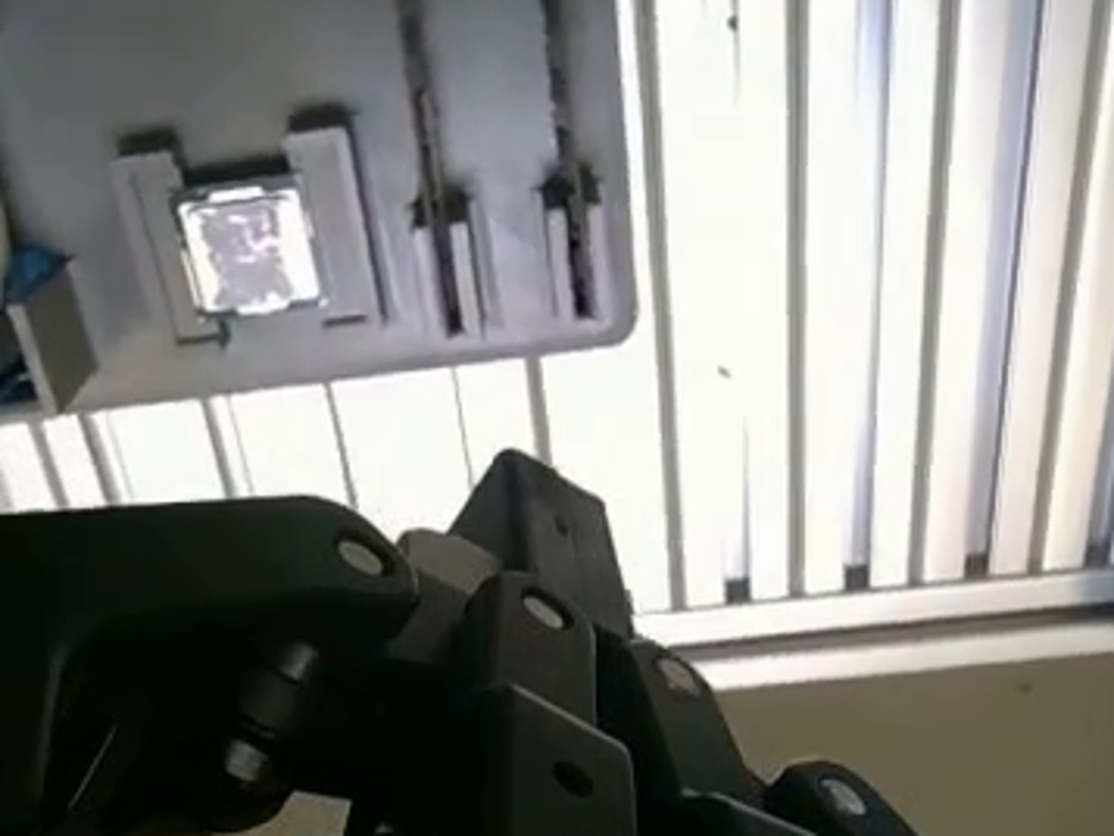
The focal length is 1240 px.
| width (the square processor chip at pixel 248,247) | 3 cm |
| the grey parts holder at pixel 279,35 z-depth | 32 cm |
| distance from camera to the square processor chip at pixel 248,247 | 34 cm |
